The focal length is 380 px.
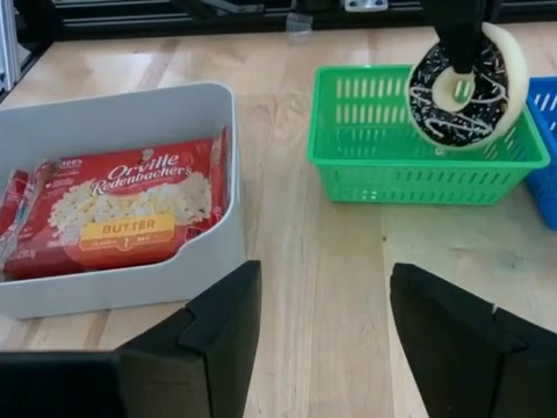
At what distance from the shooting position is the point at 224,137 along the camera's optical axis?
10.92 inches

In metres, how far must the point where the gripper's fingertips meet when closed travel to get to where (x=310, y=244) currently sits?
0.167

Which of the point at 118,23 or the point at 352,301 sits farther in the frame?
the point at 118,23

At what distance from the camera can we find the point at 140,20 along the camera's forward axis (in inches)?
19.83

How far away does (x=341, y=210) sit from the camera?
29.0 centimetres

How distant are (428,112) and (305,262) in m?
0.141

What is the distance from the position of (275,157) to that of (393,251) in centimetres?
13.4

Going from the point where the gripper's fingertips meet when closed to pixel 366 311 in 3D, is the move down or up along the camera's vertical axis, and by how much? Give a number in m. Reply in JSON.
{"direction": "down", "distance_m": 0.047}

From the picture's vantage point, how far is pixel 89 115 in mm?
287

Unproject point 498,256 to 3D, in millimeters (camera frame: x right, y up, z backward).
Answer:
(151, -32, -251)

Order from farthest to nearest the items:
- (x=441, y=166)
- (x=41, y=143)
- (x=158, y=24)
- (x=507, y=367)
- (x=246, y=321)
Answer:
(x=158, y=24) → (x=41, y=143) → (x=441, y=166) → (x=246, y=321) → (x=507, y=367)

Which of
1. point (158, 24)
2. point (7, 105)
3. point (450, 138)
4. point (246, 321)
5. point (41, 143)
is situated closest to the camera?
point (246, 321)

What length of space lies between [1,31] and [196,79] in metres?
0.239

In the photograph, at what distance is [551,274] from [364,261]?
12.1 cm

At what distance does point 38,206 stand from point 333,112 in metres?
0.240

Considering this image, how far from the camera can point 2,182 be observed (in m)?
0.291

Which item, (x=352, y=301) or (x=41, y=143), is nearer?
(x=352, y=301)

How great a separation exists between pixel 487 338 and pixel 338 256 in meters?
0.205

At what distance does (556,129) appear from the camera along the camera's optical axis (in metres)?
0.295

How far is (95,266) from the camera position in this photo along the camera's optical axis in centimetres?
23.8

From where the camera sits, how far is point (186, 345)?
6.0 centimetres

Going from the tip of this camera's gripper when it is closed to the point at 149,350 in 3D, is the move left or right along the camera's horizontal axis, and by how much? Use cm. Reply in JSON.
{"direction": "left", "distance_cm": 3.4}

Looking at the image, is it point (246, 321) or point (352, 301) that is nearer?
point (246, 321)

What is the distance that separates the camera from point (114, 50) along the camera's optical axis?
0.490 metres

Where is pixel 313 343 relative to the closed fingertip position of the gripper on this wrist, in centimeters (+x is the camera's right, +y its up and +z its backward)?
(0.8, -6.4, -12.2)

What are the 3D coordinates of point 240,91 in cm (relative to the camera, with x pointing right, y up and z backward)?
(-4.0, 12.6, -40.4)

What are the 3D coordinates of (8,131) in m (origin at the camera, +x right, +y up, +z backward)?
(-0.206, 0.059, -0.291)
